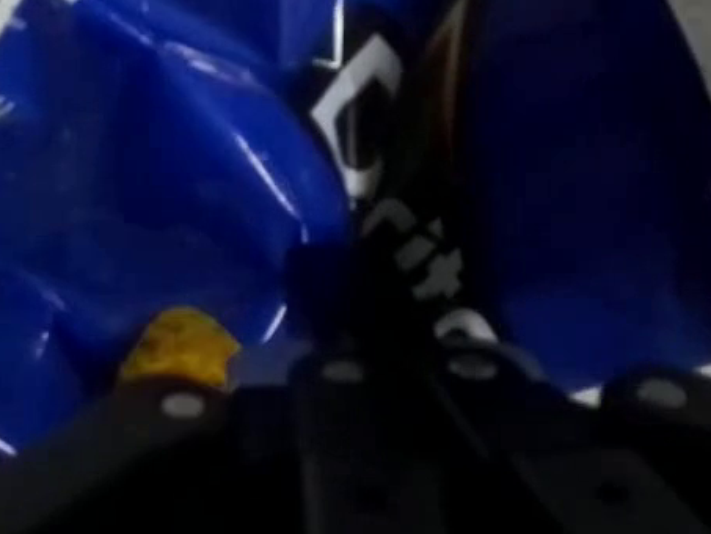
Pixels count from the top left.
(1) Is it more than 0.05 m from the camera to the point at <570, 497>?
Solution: yes
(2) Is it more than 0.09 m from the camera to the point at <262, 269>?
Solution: yes
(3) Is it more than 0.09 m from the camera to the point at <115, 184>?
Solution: yes
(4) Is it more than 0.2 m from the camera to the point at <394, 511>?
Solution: no
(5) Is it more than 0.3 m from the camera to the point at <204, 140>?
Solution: no
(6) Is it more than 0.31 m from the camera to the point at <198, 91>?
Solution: no
